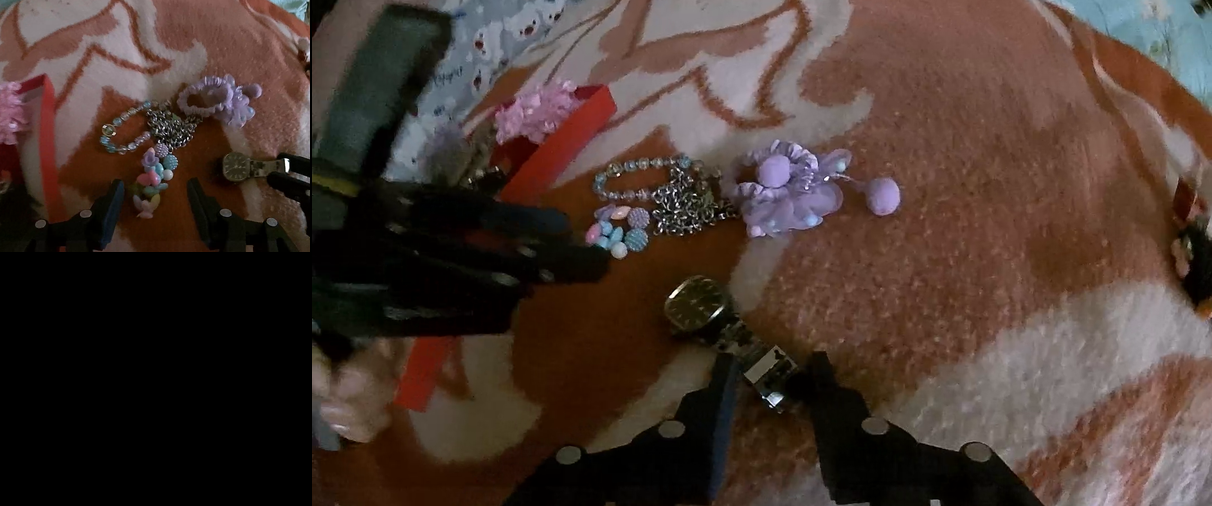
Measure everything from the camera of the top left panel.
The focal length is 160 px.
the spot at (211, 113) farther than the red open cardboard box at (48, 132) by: 0.03 metres.
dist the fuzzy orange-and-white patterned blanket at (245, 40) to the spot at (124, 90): 0.20 metres.
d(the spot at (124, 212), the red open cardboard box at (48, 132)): 0.09 metres.
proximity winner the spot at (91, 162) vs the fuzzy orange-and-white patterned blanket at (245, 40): The spot at (91, 162).
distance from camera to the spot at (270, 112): 0.15 metres.
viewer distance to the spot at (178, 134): 0.14 metres.
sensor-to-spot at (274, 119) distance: 0.14 metres.
